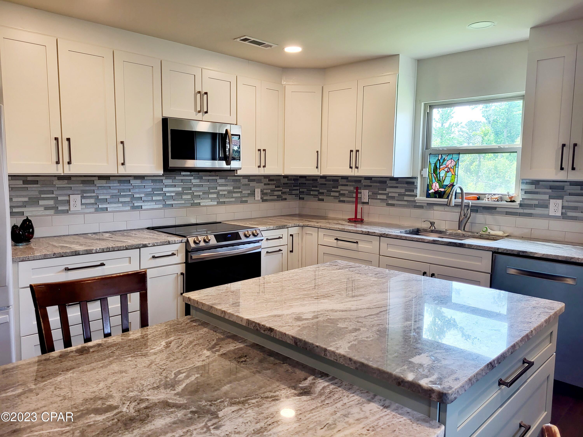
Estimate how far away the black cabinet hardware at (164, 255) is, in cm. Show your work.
Opposite edges: (151, 257), (176, 253)
Physical size ≈ 18.2 cm
Size in pixels = √((176 − 151)² + (257 − 253)²) = 25 px
Focal length ≈ 440 px
Distance from the camera = focal length × physical size ÷ size in pixels = 440 × 18.2 ÷ 25 = 320.3 cm
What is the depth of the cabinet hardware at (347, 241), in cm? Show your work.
Opposite edges: (334, 238), (358, 243)
Physical size ≈ 22.0 cm
Size in pixels = √((358 − 334)² + (243 − 238)²) = 25 px
Distance from the camera = focal length × physical size ÷ size in pixels = 440 × 22.0 ÷ 25 = 387.2 cm
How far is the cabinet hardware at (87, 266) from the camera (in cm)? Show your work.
Opposite edges: (64, 269), (105, 264)
Physical size ≈ 26.3 cm
Size in pixels = √((105 − 64)² + (269 − 264)²) = 41 px
Distance from the camera = focal length × physical size ÷ size in pixels = 440 × 26.3 ÷ 41 = 282.2 cm
